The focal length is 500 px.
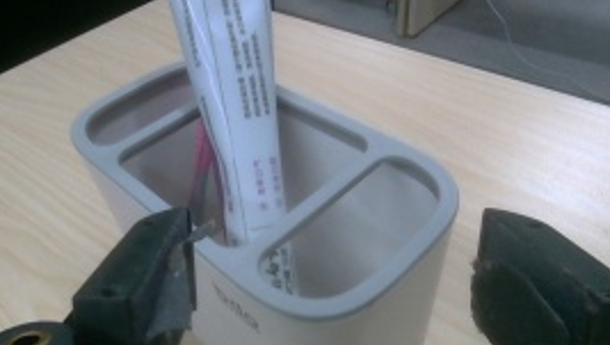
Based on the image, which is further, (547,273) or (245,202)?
(245,202)

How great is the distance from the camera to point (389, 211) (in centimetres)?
18.7

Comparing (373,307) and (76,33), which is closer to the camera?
(373,307)

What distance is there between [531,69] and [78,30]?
4.723 ft

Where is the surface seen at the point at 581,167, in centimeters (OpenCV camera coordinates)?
(18.0, -0.2, 32.9)

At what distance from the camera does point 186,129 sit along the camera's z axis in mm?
208

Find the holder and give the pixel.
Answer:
(286, 277)

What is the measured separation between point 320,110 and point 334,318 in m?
0.092

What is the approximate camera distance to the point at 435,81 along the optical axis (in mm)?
418

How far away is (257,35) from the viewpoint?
0.642 ft

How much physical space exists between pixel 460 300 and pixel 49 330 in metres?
0.231

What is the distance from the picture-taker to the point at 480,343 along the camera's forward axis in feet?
0.787

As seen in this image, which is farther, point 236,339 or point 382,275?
point 236,339

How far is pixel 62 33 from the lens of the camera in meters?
0.593

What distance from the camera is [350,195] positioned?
18.6cm

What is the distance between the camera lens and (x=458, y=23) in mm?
1889

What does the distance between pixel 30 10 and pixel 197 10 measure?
0.470 meters

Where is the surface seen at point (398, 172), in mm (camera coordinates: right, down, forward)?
(33, 0, 176)
